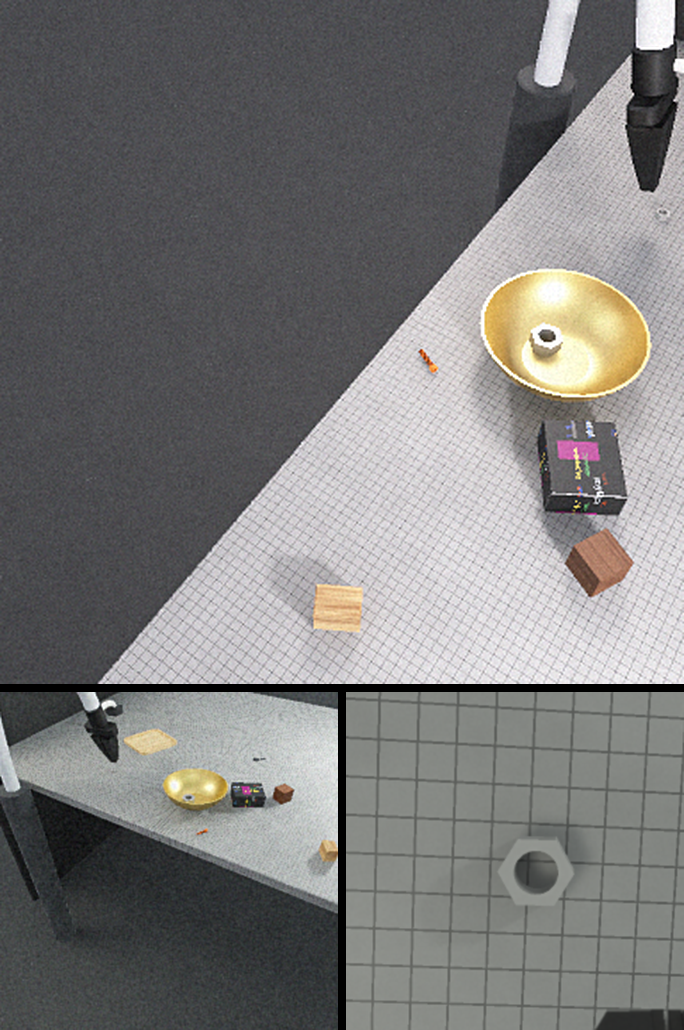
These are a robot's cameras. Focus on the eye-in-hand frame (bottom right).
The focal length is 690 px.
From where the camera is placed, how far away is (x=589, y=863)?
0.17m

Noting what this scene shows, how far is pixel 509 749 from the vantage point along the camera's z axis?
17.2 cm

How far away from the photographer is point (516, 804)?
0.17 meters

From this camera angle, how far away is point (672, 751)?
6.66 inches

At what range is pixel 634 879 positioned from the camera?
17.4 centimetres

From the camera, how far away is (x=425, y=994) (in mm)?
182
